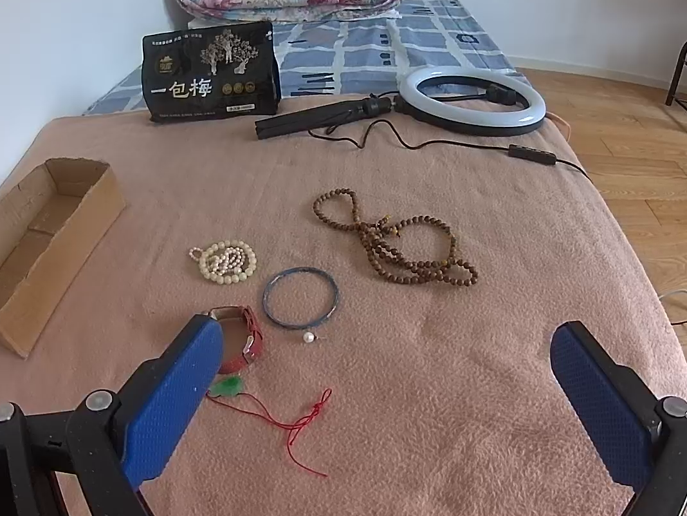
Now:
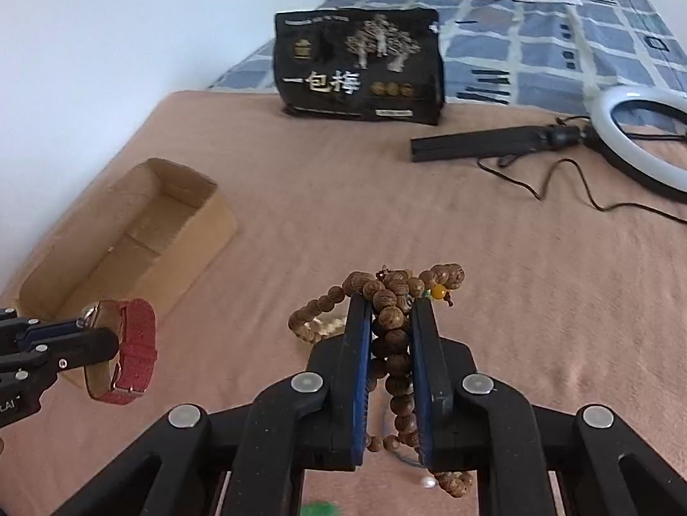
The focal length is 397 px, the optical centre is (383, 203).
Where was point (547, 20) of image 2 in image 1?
[368, 33]
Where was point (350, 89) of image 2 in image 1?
[204, 92]
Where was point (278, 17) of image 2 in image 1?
[145, 39]
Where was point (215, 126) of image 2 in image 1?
[94, 140]
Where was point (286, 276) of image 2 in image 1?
[170, 227]
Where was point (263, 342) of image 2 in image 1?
[159, 274]
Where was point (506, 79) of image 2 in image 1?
[331, 78]
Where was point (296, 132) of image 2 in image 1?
[164, 133]
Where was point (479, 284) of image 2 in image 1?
[320, 206]
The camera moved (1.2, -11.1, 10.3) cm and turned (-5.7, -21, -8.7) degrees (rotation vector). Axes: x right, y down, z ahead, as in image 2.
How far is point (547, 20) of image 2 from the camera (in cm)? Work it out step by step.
Same point in image 1: (368, 33)
Lens distortion: too large to triangulate
Depth: about 79.8 cm
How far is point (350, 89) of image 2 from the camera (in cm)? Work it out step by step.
Same point in image 1: (204, 92)
Lens distortion: too large to triangulate
Depth: about 51.3 cm
